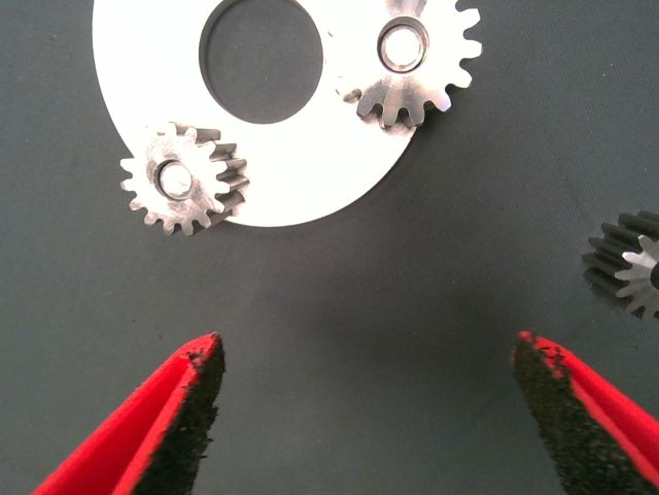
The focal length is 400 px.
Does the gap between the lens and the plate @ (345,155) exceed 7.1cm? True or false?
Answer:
true
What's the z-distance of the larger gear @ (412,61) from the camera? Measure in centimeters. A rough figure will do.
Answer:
13cm from the camera.
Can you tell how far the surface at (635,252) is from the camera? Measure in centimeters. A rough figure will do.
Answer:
The depth is 16cm.
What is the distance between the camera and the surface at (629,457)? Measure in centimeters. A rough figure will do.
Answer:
Looks like 6cm.
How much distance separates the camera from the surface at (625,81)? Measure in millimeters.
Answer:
Estimated at 166mm.
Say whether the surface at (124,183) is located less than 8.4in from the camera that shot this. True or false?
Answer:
true
